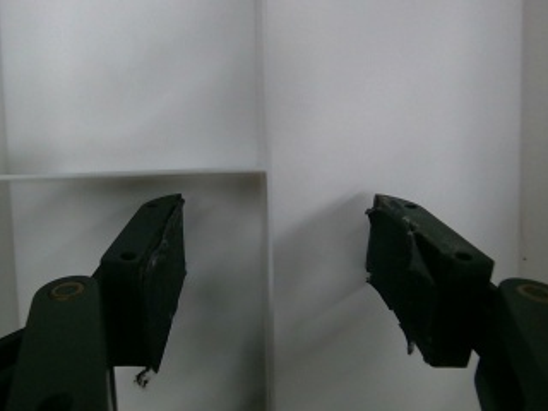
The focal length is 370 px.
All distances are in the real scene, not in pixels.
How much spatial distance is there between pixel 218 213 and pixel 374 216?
0.161 feet

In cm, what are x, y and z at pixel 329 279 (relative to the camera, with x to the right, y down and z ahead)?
(1.8, 2.5, 12.5)

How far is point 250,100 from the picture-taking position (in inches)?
4.64

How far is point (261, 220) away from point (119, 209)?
4.6 centimetres

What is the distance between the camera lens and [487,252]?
12.9 centimetres

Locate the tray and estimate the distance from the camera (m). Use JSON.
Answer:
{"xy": [398, 110], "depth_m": 0.122}

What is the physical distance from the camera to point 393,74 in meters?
0.12

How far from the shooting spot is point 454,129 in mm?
125

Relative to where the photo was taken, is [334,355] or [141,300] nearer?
[141,300]

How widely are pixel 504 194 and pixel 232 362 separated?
0.11 metres

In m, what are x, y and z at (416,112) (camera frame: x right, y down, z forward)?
(0.046, -0.030, 0.123)

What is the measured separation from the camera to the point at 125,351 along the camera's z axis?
2.69 inches

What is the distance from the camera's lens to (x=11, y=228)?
0.11 metres

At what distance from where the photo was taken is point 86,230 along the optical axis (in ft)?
0.38

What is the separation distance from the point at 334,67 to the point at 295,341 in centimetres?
9.1

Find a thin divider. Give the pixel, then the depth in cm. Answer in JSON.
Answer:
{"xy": [101, 177], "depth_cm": 11.3}

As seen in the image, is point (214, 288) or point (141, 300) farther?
point (214, 288)

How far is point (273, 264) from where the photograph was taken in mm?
122
